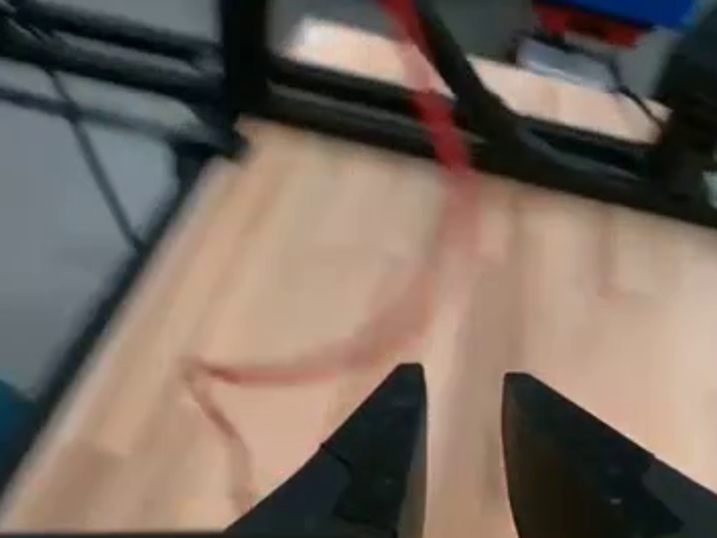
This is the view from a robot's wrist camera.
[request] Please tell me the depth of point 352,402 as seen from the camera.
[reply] Roughly 38.2 cm
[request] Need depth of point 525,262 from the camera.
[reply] Roughly 47.7 cm
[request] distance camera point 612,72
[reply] Roughly 195.8 cm
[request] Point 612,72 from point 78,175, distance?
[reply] Roughly 152.3 cm
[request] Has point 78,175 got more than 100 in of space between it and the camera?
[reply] Nope
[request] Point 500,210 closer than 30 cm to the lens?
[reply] Nope
